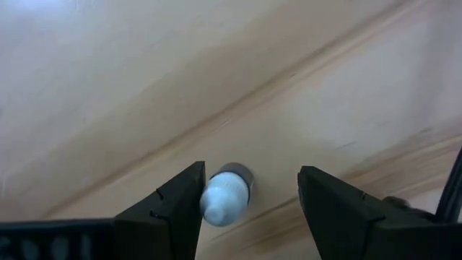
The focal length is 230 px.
1. Please work out how wide the white cap is. Use cm. Number only.
1.6
